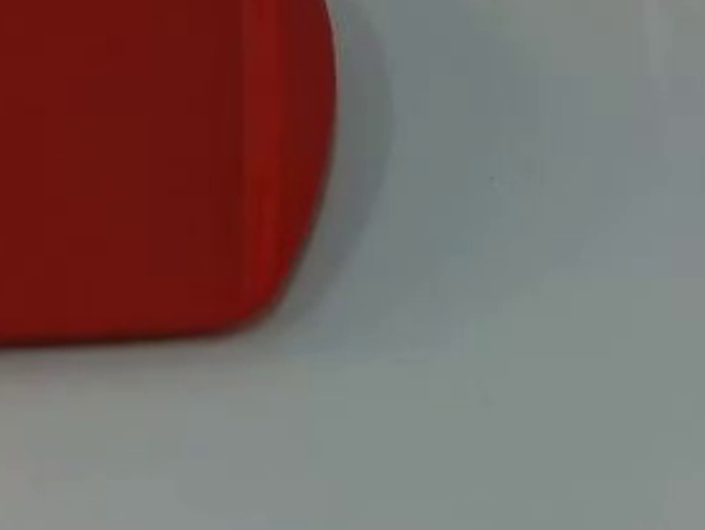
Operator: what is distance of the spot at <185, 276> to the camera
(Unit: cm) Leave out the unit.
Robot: 56.0
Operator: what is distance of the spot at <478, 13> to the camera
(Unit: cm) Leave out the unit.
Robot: 67.1
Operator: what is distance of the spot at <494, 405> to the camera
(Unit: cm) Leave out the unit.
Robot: 51.1
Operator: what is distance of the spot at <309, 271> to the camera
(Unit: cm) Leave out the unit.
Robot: 56.2
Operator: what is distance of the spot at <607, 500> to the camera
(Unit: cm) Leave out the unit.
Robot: 48.0
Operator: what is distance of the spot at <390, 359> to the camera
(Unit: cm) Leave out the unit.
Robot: 52.8
